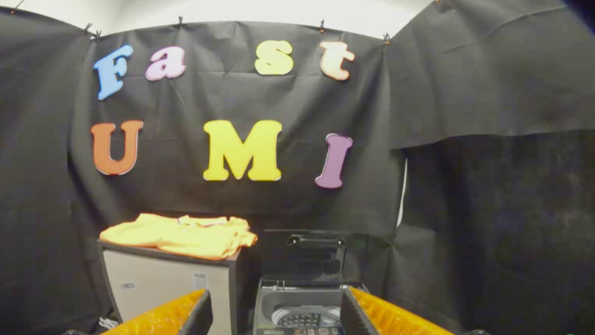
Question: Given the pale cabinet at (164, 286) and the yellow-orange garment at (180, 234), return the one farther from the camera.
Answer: the yellow-orange garment

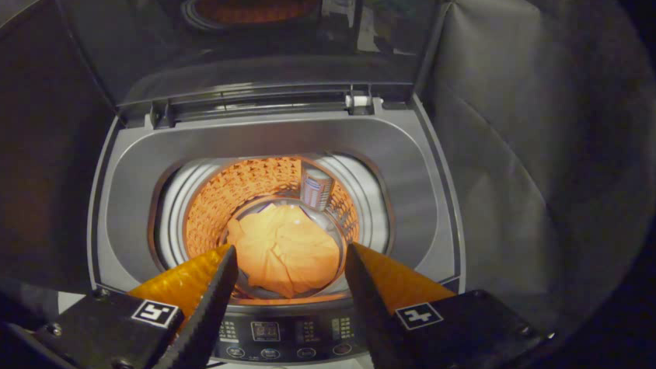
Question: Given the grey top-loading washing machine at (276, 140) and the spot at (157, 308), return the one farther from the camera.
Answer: the grey top-loading washing machine at (276, 140)

